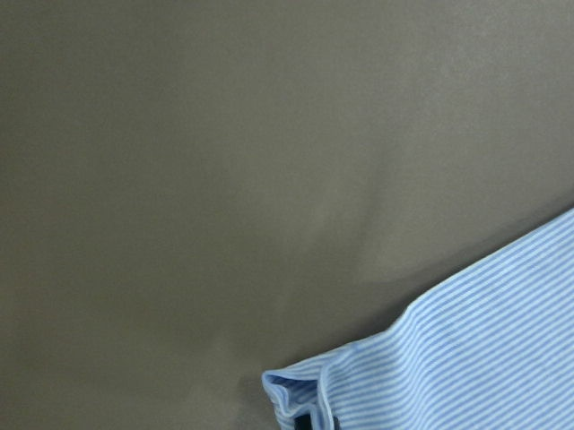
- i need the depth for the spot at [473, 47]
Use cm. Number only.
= 17.3
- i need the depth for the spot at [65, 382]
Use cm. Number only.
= 14.7
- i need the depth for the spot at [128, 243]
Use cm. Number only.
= 15.1
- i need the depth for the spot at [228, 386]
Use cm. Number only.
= 15.7
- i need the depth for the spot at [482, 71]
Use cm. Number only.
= 17.4
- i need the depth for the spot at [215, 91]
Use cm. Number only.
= 15.7
